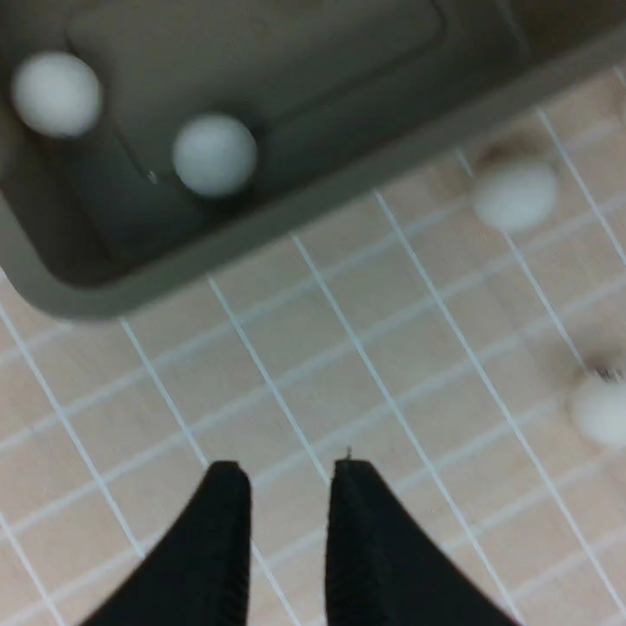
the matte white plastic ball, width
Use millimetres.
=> Probably around 41 mm.
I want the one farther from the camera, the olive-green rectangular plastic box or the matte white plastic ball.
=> It would be the matte white plastic ball.
